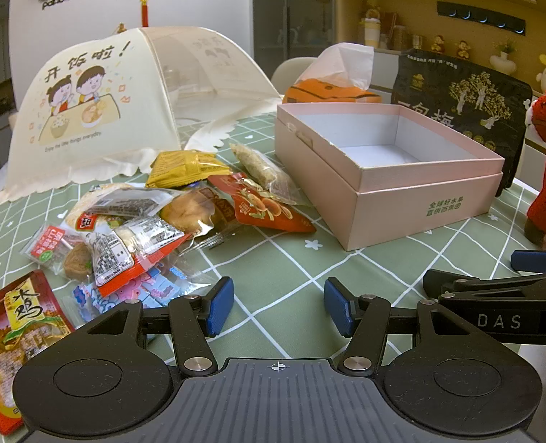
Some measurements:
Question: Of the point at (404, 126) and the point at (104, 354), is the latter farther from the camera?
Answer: No.

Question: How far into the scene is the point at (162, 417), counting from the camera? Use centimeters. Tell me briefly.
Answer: 4.1 centimeters or so.

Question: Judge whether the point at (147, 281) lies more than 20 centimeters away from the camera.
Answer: No.

